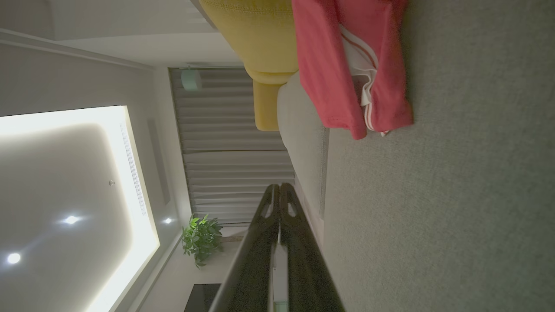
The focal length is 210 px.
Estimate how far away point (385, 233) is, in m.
0.212
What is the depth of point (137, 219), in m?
2.802
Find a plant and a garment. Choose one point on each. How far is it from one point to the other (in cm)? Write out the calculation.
Plant: at (201, 243), depth ≈ 358.2 cm
Garment: at (369, 17), depth ≈ 17.0 cm
Offset across the image ≈ 188.2 cm
Depth offset = 358.2 − 17.0 = 341.2 cm
Total distance = √(offset across the image² + depth offset²) = √(188.2² + 341.2²) = 389.7 cm
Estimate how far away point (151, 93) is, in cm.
338.4
